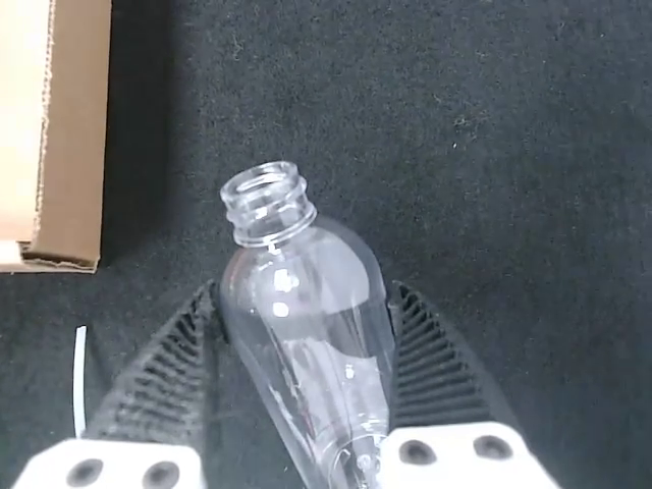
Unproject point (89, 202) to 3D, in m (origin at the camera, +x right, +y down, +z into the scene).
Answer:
(-0.084, -0.013, 0.169)

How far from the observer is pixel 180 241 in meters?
0.187

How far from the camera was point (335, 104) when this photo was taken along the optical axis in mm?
194

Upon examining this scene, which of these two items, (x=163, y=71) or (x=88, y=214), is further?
(x=163, y=71)

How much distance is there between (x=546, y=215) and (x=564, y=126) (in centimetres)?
3.8

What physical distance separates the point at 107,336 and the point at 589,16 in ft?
0.790

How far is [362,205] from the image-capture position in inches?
7.42

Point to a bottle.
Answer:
(307,340)

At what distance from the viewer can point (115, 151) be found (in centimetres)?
19.1

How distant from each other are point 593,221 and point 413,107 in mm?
87

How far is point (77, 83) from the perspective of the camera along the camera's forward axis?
15.8 cm

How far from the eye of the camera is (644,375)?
18.2 centimetres

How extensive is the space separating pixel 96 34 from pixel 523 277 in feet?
0.621

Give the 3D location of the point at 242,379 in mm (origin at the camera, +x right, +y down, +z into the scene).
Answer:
(-30, 55, 180)

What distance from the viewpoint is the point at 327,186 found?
18.9 centimetres

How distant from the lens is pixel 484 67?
0.196 metres
